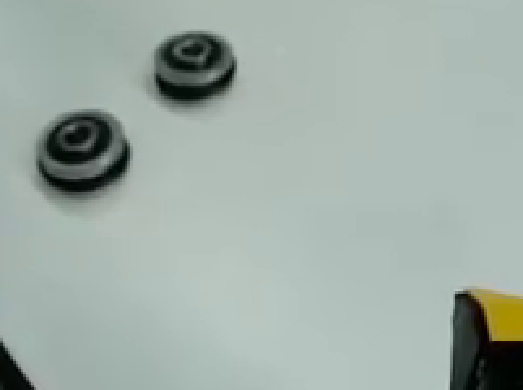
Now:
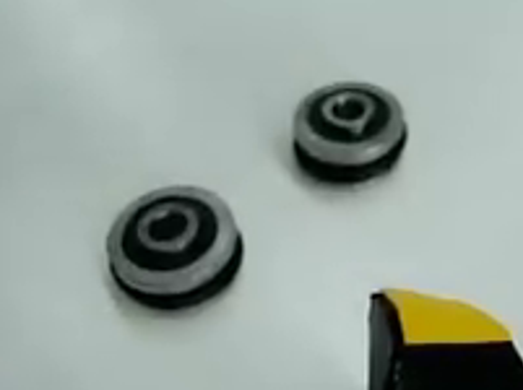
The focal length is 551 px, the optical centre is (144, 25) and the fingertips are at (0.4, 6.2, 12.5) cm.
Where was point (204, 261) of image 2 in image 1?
[104, 157]
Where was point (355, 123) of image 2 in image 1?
[198, 58]
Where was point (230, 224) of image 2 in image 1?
[119, 132]
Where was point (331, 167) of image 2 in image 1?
[182, 89]
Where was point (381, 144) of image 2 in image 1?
[217, 71]
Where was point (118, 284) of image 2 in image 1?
[44, 175]
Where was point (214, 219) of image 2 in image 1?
[109, 129]
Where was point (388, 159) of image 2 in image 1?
[224, 81]
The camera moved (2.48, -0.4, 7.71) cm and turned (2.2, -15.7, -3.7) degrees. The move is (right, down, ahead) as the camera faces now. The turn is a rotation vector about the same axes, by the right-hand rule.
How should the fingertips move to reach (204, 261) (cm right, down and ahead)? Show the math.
In image 1: (104, 157)
Lens distortion: too large to triangulate
Depth ~ 15.2 cm
Right of the camera ~ 1.8 cm
Down from the camera ~ 7.0 cm
Offset = (right, down, depth) - fingertips = (1.8, 7.0, 15.2) - (0.4, 6.2, 12.5) = (1.4, 0.8, 2.7) cm
If I closed now, would that point be between the fingertips? no
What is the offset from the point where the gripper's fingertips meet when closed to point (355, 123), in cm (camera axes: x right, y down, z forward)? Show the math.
In image 1: (198, 58)
Lens distortion: too large to triangulate
Depth ~ 18.3 cm
Right of the camera ~ 7.4 cm
Down from the camera ~ 3.5 cm
Offset = (right, down, depth) - fingertips = (7.4, 3.5, 18.3) - (0.4, 6.2, 12.5) = (7.0, -2.7, 5.8) cm
If I closed now, would that point be between the fingertips? no
